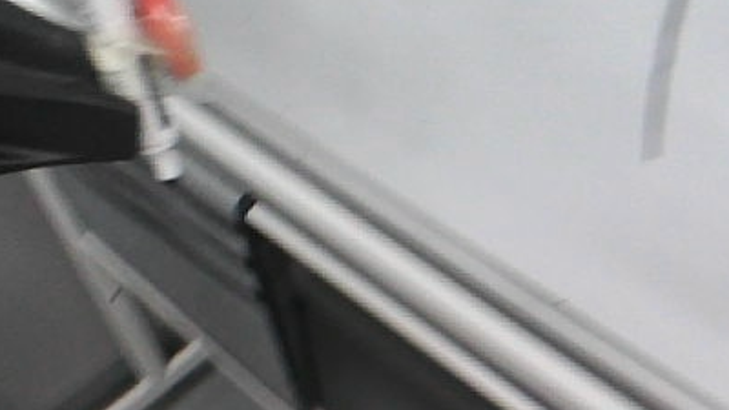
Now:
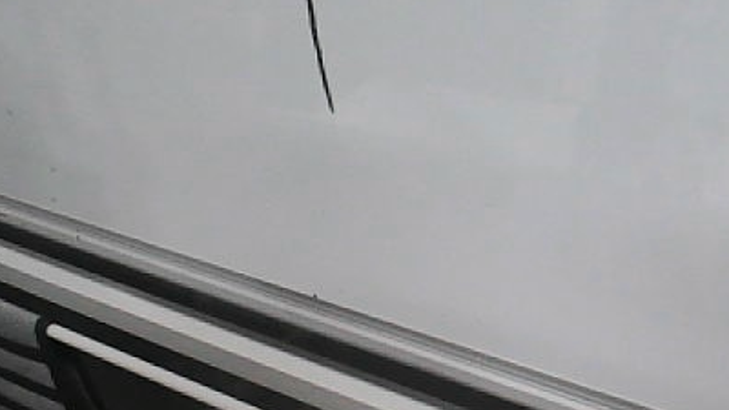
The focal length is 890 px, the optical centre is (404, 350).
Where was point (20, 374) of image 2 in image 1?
[212, 234]
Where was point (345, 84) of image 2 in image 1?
[667, 139]
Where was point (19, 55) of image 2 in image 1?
out of view
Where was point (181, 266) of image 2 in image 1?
[411, 222]
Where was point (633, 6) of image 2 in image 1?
out of view
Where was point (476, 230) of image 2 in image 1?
out of view
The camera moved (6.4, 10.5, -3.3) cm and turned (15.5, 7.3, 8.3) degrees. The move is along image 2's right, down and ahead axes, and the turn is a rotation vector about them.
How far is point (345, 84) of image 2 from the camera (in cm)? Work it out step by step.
Match in image 1: (667, 139)
Lens distortion: small
Without the rotation = (667, 139) rotated by (-15.5, -7.3, -8.3) degrees = (527, 360)
Shift in y = 360 - 84 = 276 px
Pixels from centre = 360 - 350 = 10 px
Depth = (focal length * move down - pixels from centre * move ahead) / shift = (890 * 10.5 - 10 * (-3.3)) / 276 = (9345 - (-33)) / 276 = 9378 / 276 = 34.0 cm
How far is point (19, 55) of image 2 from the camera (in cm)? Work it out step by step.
Match in image 1: out of view, so can't triangulate
Depth ≈ 44.8 cm
